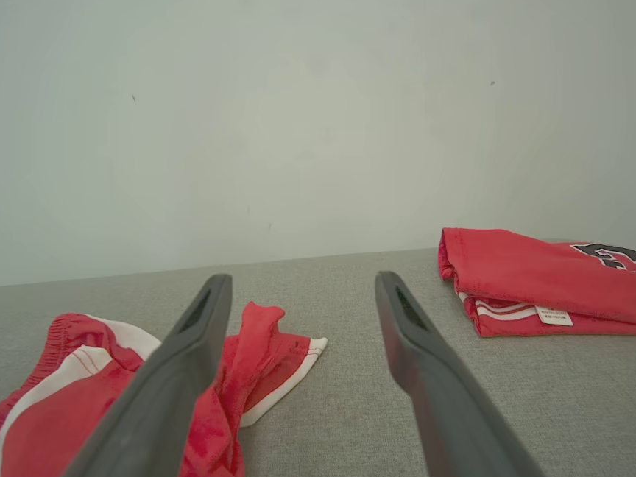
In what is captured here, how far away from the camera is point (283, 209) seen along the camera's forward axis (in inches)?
25.67

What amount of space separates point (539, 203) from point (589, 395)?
18.33 inches

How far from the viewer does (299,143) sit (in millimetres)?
615

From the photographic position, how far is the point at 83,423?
193 mm

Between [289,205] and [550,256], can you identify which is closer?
[550,256]

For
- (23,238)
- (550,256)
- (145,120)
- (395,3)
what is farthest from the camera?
(23,238)

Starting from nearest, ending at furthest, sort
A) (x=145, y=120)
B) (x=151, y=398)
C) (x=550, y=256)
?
1. (x=151, y=398)
2. (x=550, y=256)
3. (x=145, y=120)

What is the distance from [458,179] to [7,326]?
26.37 inches

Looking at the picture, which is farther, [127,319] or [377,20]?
[377,20]

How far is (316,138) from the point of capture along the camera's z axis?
24.07 inches

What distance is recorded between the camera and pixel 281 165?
628 millimetres

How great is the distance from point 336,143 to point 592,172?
0.430 metres

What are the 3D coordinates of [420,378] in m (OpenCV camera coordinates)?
(0.022, 0.030, 0.075)

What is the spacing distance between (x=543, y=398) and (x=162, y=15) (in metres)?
0.684

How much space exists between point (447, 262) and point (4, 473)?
39.8 centimetres

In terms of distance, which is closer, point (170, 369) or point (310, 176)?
point (170, 369)

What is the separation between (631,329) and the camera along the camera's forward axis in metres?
0.281

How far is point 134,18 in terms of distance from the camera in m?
0.573

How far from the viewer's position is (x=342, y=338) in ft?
1.022

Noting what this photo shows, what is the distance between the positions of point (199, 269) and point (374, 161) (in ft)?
1.090

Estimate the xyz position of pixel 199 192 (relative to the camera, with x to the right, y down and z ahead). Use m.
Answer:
(-0.211, -0.081, 0.650)

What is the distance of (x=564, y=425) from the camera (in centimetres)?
21.4

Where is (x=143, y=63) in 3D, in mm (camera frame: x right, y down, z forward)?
(-278, -278, 592)
